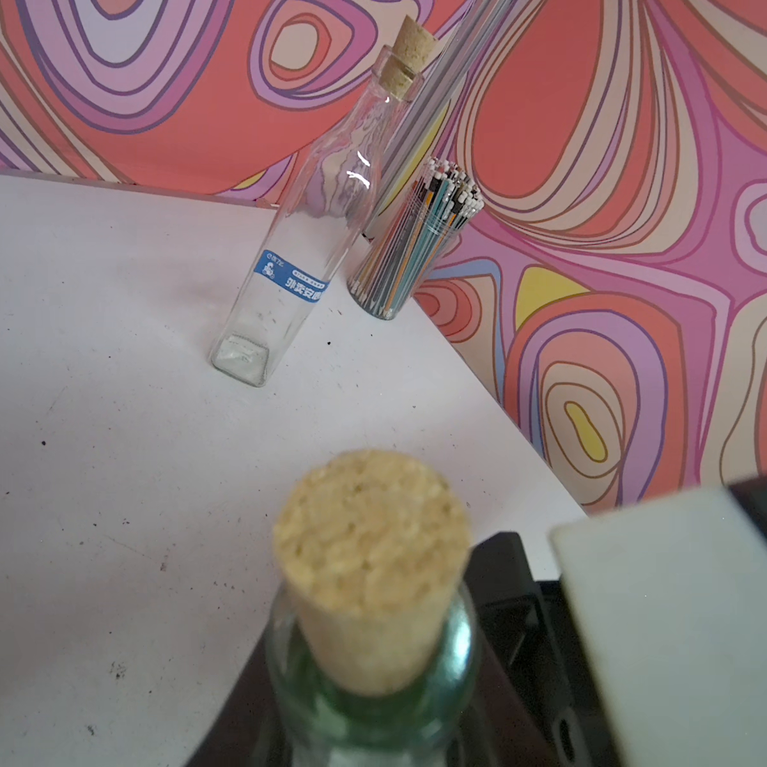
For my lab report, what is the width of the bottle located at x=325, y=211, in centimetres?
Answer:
Probably around 5.3 centimetres.
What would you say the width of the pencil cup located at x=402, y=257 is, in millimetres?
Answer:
72 millimetres wide.
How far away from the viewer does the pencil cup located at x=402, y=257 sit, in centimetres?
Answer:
About 53.9 centimetres from the camera.
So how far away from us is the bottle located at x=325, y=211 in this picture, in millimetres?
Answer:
Looks like 287 millimetres.
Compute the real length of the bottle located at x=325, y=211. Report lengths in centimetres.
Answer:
That's around 25.3 centimetres.
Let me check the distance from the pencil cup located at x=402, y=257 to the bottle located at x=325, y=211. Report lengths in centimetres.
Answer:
I'd say 26.5 centimetres.
